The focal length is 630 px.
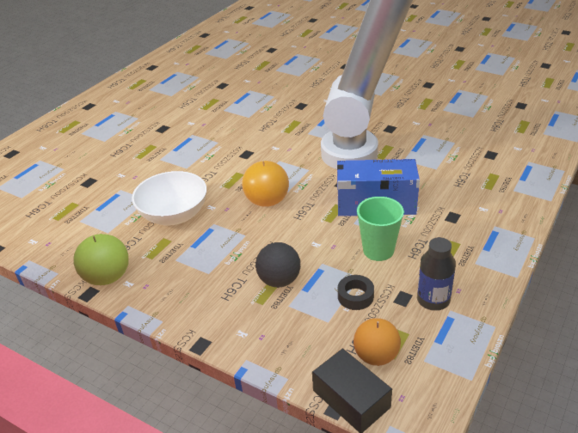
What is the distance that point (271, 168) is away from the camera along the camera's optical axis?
1.056 meters

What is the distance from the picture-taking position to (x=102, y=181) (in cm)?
117.9

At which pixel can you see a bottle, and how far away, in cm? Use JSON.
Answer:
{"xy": [436, 275], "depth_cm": 84.4}

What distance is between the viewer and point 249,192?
105.9 centimetres

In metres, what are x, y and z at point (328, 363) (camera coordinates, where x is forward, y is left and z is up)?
(0.779, -0.048, -0.182)

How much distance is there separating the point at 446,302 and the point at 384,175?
242 millimetres

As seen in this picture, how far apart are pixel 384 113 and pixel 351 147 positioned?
0.206 m

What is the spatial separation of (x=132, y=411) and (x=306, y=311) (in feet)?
2.876

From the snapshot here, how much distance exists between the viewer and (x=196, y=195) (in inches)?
43.41

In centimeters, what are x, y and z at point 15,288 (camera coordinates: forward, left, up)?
(195.9, 82.7, -21.8)

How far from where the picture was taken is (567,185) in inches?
42.99

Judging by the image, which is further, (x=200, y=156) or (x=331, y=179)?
(x=200, y=156)

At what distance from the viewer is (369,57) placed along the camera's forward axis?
1.030 m

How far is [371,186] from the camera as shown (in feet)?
3.341

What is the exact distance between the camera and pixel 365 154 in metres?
1.143

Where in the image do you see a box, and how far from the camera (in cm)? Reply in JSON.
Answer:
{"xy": [377, 183], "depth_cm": 101.5}

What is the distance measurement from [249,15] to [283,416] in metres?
1.072

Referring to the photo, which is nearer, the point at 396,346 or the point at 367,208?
the point at 396,346

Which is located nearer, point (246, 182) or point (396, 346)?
point (396, 346)
